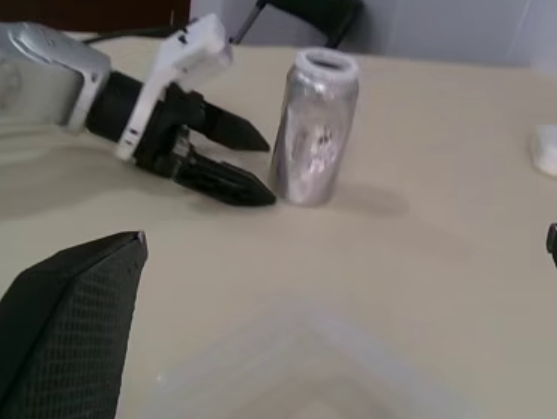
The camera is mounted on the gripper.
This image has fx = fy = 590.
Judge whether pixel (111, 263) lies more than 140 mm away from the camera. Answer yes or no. No
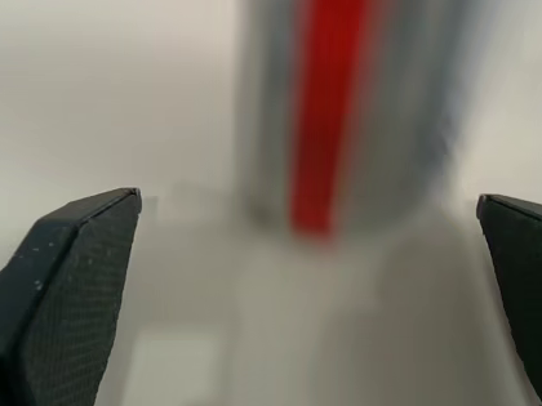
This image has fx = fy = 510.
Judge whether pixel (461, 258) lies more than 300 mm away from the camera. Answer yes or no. No
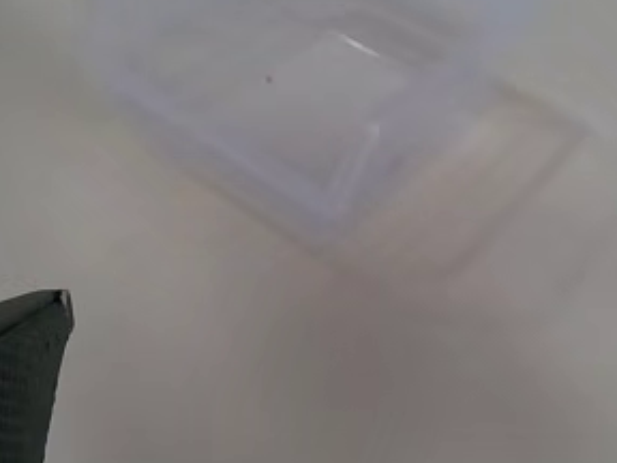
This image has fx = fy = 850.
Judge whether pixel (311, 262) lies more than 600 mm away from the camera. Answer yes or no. No
